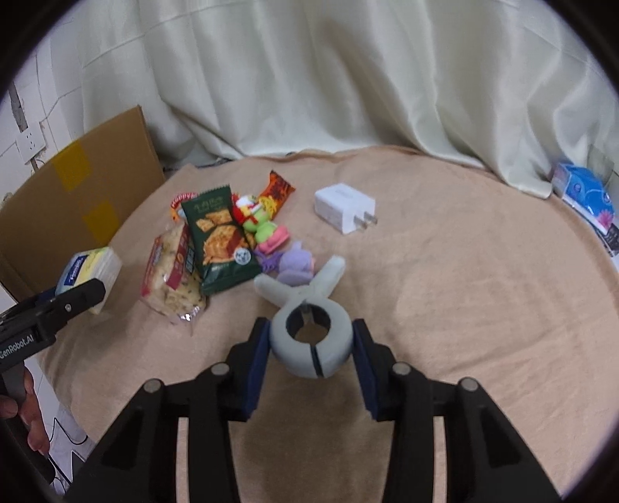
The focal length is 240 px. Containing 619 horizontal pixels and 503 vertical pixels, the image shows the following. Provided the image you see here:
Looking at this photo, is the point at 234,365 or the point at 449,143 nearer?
the point at 234,365

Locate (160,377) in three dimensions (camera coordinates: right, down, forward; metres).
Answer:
(-0.108, 0.084, 0.132)

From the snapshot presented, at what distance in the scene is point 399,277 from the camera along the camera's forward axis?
6.64 inches

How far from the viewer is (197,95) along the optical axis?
11.09 inches

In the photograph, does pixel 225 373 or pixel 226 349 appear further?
pixel 226 349

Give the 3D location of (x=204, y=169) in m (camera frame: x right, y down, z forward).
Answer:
(-0.187, -0.162, 0.368)

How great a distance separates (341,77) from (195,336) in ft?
1.18

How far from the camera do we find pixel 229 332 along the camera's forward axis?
155 millimetres

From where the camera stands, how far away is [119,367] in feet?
0.45

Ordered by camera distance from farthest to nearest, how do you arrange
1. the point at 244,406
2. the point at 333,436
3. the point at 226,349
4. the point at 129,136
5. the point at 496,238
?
the point at 129,136
the point at 496,238
the point at 226,349
the point at 333,436
the point at 244,406

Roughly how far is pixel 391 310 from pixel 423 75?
12.17 inches

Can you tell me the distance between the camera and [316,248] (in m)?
0.20

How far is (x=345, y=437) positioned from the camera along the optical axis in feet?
0.33

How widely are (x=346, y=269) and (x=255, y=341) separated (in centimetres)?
10.4

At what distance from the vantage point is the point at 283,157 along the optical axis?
332 mm

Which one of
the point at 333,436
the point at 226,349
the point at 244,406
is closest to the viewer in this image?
the point at 244,406

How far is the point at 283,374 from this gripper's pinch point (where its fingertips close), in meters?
0.04

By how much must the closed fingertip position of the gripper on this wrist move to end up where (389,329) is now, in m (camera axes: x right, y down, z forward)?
(0.050, 0.007, 0.013)

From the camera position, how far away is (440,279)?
162mm

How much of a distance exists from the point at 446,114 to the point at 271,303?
0.35 metres

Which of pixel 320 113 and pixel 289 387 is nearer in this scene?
pixel 289 387

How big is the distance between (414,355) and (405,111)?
29.3cm

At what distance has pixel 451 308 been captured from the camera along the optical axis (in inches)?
5.67

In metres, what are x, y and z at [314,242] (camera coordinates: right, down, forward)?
(0.004, -0.016, 0.205)

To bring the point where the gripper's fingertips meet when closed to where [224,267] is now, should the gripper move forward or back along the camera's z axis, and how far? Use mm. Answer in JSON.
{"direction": "forward", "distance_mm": 41}

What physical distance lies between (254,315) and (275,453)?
0.314ft

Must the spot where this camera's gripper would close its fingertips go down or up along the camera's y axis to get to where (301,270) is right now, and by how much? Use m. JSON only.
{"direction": "up", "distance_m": 0.030}
